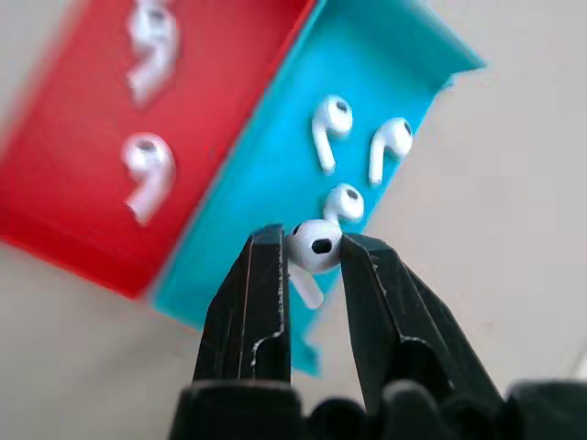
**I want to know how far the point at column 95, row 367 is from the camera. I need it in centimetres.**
~13.5 cm

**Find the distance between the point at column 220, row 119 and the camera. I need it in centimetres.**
~14.9 cm

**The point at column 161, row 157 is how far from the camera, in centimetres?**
~13.5 cm

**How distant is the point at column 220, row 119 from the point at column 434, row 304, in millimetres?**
~113 mm

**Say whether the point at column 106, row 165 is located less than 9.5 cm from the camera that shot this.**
No

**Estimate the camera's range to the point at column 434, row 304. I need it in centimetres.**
~6.9 cm

